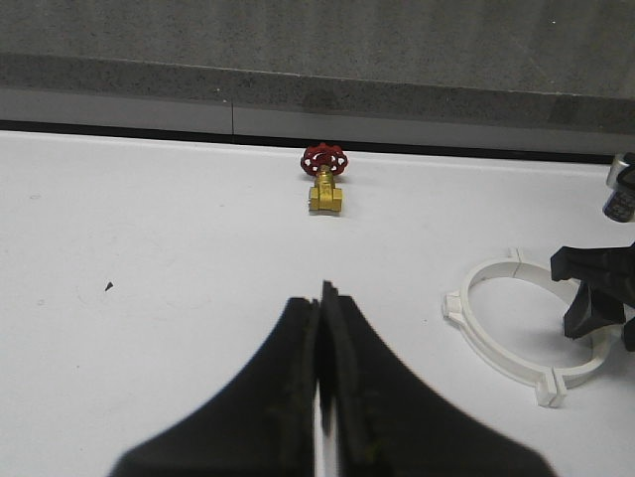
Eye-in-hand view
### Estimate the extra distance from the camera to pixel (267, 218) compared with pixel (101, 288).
Approx. 8.6 centimeters.

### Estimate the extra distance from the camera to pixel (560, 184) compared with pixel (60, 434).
Approx. 26.7 centimeters.

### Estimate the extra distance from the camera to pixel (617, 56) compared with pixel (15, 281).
Approx. 24.6 centimeters.

